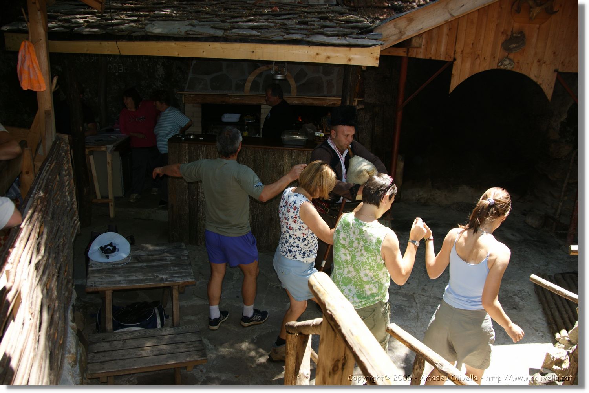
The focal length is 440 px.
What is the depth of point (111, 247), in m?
3.625
